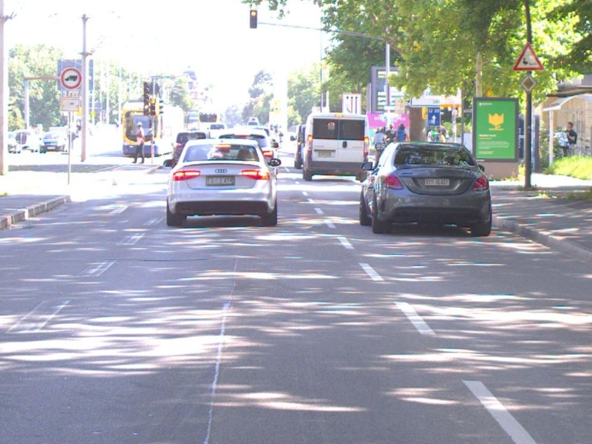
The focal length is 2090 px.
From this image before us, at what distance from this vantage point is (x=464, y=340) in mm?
15910

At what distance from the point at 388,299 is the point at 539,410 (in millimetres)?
7944

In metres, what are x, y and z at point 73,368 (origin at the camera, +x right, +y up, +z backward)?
(-1.45, -0.94, -13.60)

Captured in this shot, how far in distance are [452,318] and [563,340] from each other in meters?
1.83

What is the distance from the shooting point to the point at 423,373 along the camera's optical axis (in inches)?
532

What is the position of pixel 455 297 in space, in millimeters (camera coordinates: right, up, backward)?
(1555, -730, -20413)

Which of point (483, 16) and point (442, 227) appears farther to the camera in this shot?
point (483, 16)

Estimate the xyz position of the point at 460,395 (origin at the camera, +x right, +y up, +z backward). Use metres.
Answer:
(0.97, -1.01, -12.36)

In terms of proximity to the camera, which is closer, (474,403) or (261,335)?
(474,403)

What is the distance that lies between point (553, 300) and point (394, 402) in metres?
8.46

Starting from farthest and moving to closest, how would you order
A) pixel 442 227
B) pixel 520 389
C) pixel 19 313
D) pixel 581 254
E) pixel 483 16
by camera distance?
1. pixel 483 16
2. pixel 442 227
3. pixel 581 254
4. pixel 19 313
5. pixel 520 389

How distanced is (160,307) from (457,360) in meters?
4.67

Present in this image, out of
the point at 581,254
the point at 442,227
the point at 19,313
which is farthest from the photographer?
the point at 442,227

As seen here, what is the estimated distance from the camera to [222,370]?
1340 cm

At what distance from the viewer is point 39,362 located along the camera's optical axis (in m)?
14.0

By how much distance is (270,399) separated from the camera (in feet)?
39.2

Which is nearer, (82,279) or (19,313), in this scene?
(19,313)

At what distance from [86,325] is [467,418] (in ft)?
18.6

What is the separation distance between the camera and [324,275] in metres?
23.0

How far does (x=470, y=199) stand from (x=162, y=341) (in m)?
16.2

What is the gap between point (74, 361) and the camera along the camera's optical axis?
46.1 feet

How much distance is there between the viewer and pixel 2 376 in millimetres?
13103

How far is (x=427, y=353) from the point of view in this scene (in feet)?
48.6
